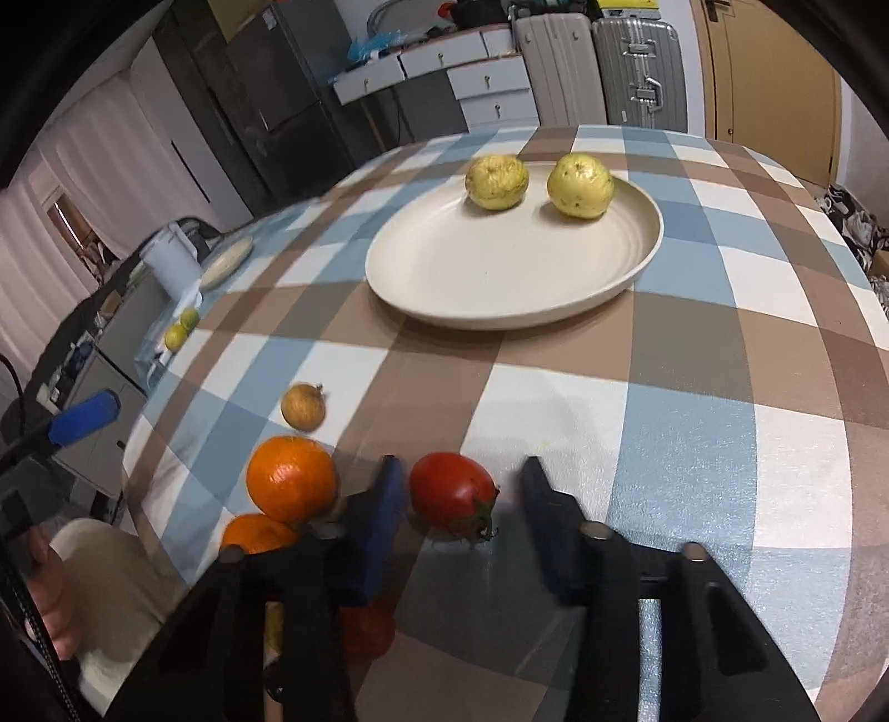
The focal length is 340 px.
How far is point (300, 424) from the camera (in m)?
0.167
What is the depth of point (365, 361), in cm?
19.7
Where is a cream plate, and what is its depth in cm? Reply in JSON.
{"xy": [500, 289], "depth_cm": 19.7}
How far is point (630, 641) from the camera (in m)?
0.042
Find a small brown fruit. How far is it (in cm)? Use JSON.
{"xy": [303, 407], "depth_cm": 16.3}
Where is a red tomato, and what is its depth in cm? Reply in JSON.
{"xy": [453, 492], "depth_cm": 11.1}
